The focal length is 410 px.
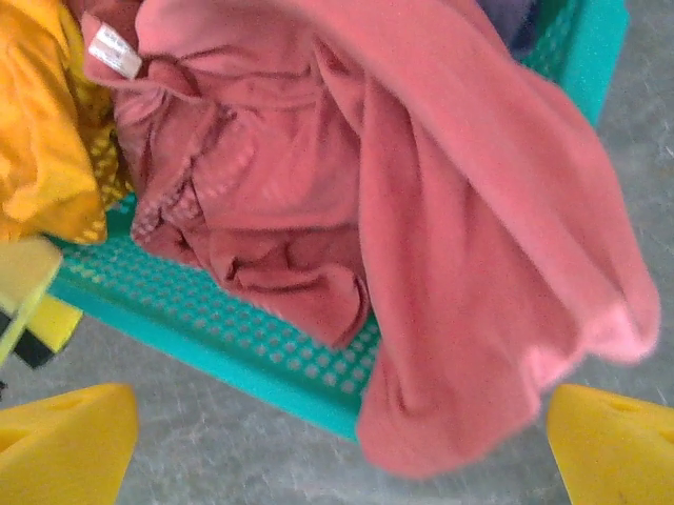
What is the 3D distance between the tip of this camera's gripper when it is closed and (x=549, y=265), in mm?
80

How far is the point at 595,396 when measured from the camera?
82mm

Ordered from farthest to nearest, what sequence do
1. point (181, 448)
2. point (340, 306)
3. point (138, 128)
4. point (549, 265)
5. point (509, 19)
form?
point (181, 448) > point (138, 128) > point (340, 306) > point (509, 19) > point (549, 265)

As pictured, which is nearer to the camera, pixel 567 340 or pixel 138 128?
pixel 567 340

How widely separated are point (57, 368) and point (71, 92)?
0.28 m

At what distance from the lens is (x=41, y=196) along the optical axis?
25.5 cm

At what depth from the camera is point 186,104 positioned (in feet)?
0.86

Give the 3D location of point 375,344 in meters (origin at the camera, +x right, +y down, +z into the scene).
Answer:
(0.020, 0.055, 0.237)

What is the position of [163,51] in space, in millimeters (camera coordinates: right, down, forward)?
(-104, -116, 239)

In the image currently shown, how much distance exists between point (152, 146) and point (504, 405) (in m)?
0.26

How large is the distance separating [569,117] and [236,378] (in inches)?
7.33

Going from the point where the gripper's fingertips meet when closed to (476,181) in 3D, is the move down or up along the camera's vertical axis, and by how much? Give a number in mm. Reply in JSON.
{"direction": "up", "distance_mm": 57}

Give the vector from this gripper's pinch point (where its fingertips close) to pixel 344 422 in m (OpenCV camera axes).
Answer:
(0.001, 0.044, 0.094)

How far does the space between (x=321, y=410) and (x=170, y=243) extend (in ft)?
0.61

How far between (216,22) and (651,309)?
0.24 m

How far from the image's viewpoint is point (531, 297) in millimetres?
139

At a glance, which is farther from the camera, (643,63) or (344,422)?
(643,63)

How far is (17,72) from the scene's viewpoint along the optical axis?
0.769 ft

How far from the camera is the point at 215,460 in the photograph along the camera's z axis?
0.34m

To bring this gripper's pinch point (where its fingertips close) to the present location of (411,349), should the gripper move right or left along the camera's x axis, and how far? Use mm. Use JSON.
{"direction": "right", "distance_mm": 27}

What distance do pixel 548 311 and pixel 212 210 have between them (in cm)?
23.0

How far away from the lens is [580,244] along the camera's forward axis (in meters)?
0.14

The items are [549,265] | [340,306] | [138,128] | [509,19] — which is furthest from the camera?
[138,128]

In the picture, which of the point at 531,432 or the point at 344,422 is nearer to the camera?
the point at 344,422

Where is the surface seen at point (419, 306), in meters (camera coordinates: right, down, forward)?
(0.031, 0.023, 0.161)

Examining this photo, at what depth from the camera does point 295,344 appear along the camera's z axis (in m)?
0.23

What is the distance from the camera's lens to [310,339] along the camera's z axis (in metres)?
0.24
